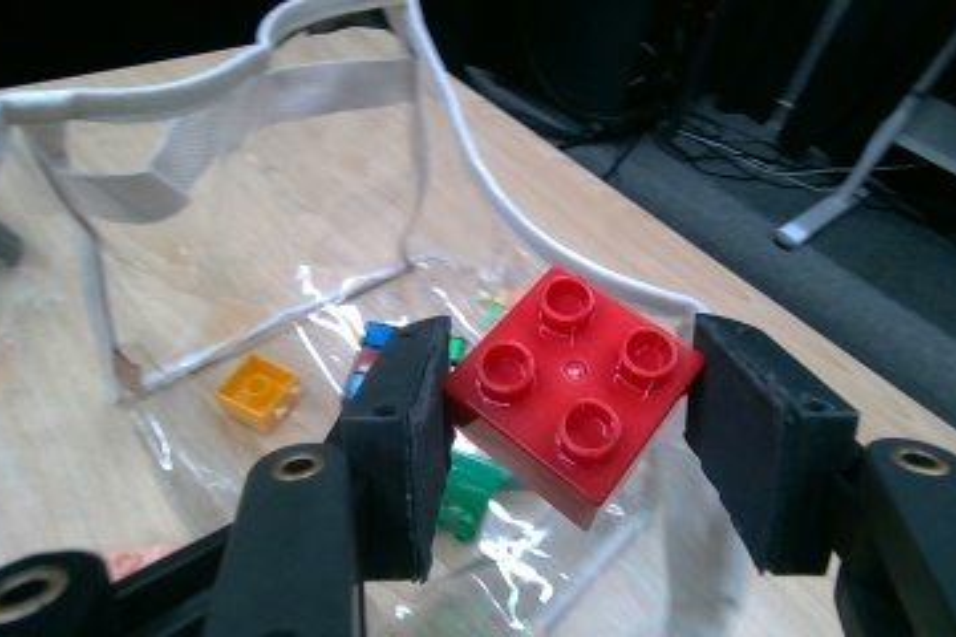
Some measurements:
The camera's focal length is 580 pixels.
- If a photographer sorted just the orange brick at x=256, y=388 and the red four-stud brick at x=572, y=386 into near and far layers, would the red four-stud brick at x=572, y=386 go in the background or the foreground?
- The foreground
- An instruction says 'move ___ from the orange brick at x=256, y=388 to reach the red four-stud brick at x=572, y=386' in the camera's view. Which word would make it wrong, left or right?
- Left
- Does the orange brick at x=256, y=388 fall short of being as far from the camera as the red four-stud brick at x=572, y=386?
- No
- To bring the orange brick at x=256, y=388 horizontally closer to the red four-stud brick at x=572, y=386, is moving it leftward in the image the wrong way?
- Yes
